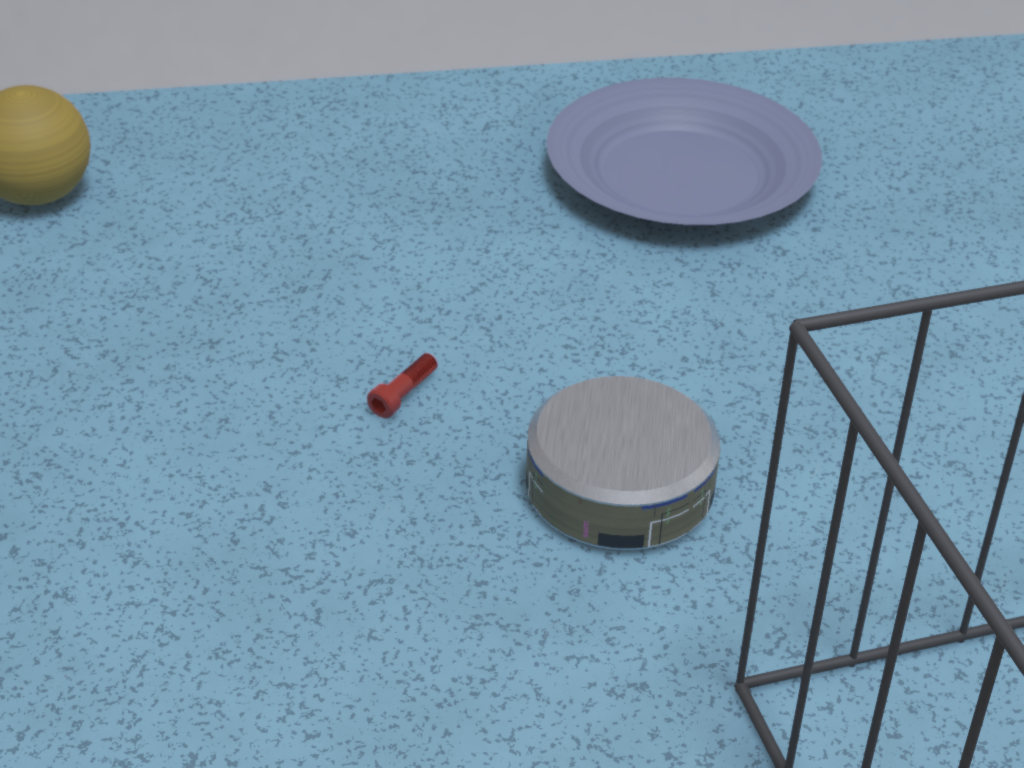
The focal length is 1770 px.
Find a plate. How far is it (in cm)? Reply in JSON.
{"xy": [684, 151], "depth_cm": 101.4}
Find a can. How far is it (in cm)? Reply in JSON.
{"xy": [622, 462], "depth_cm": 76.2}
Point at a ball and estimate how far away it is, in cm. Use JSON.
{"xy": [40, 145], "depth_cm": 92.3}
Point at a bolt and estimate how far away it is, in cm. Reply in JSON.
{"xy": [400, 386], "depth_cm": 83.4}
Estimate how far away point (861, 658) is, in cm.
71.9
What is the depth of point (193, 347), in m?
0.87
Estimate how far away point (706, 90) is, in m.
1.04
